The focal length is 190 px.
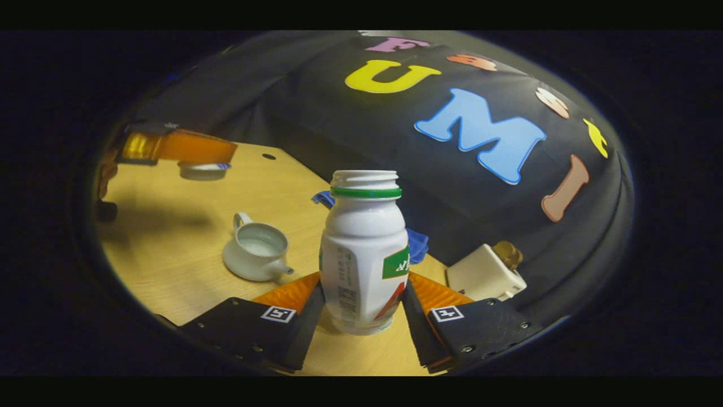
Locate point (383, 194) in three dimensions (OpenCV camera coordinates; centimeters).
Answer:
(1.3, -1.6, 9.2)

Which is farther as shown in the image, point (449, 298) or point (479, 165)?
point (479, 165)

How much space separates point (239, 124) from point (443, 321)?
3.433 ft

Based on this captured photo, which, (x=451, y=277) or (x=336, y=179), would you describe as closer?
(x=336, y=179)

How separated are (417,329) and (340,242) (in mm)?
70

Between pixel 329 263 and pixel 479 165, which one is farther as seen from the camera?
pixel 479 165

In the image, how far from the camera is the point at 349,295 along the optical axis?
10.5 centimetres

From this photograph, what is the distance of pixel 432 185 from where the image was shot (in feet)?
1.578

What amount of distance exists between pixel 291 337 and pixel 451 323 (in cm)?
7.0

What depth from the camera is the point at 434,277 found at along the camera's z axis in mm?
398

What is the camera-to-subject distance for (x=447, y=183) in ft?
1.515

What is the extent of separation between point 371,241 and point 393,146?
502 mm

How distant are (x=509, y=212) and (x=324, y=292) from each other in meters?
0.539

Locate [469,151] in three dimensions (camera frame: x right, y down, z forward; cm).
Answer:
(30.5, -21.4, 40.7)

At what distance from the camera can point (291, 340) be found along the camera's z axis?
5.7 cm

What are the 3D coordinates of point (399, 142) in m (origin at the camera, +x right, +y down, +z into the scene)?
(0.125, -0.263, 0.496)

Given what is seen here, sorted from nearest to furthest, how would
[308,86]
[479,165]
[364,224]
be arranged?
[364,224], [479,165], [308,86]

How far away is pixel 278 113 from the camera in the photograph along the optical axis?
2.077ft

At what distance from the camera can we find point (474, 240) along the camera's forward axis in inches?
17.90

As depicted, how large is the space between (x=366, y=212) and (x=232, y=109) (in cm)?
103.8

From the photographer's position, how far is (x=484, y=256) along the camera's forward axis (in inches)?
14.67

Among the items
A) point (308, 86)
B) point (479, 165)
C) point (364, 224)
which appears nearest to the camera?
point (364, 224)

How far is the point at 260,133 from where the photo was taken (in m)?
0.677
